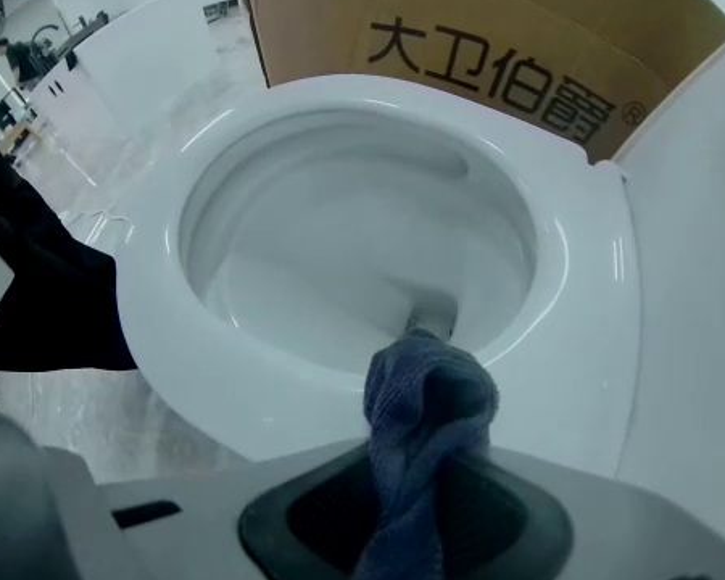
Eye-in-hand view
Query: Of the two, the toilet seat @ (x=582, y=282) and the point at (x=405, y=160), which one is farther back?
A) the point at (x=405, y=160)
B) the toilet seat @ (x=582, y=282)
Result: A
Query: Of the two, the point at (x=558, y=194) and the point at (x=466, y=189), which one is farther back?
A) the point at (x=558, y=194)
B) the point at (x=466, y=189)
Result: B
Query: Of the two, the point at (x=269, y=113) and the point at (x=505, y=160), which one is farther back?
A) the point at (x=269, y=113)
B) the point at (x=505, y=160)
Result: A
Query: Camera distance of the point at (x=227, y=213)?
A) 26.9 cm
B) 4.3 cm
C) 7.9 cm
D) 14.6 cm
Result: A
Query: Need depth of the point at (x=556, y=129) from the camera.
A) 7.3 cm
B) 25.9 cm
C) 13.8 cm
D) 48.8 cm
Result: B
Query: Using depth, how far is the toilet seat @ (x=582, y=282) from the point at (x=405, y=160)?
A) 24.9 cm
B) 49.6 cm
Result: A
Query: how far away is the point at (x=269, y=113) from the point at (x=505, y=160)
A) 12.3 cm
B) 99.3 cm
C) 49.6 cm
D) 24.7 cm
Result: D
